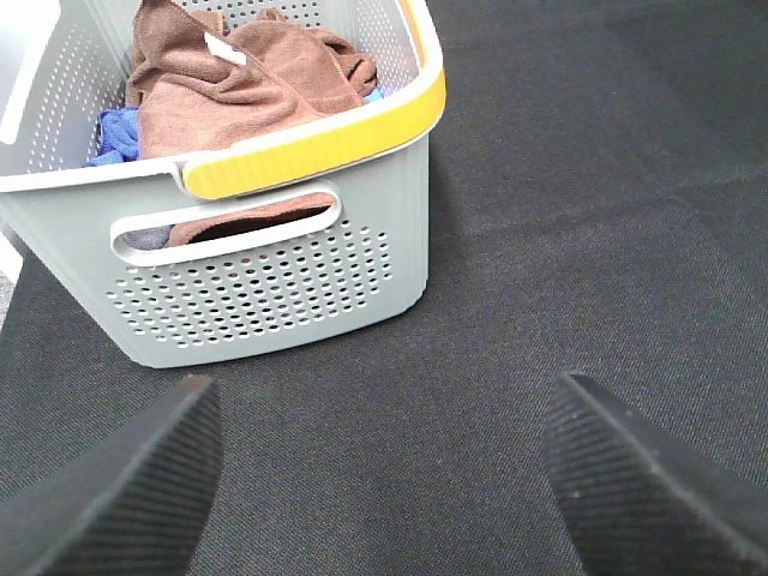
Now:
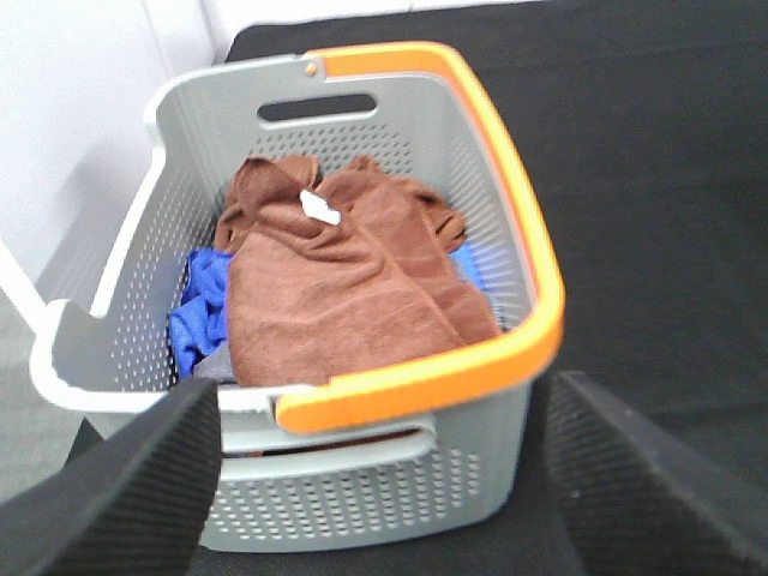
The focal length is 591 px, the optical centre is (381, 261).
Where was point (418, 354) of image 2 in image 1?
hidden
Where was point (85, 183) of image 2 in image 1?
out of view
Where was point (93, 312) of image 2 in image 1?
[1, 138]
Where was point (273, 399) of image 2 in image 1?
[179, 165]
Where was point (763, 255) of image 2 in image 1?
[654, 80]
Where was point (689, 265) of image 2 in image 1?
[587, 95]
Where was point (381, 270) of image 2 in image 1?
[293, 110]
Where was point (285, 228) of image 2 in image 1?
[192, 73]
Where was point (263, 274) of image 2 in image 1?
[175, 117]
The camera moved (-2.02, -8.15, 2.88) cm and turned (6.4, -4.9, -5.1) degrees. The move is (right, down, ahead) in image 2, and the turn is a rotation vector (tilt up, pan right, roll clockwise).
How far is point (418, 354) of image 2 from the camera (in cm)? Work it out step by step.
In image 1: hidden, so can't triangulate
Depth ≈ 38.7 cm
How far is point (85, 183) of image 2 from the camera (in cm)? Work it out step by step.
In image 1: out of view, so can't triangulate
Depth ≈ 60.4 cm
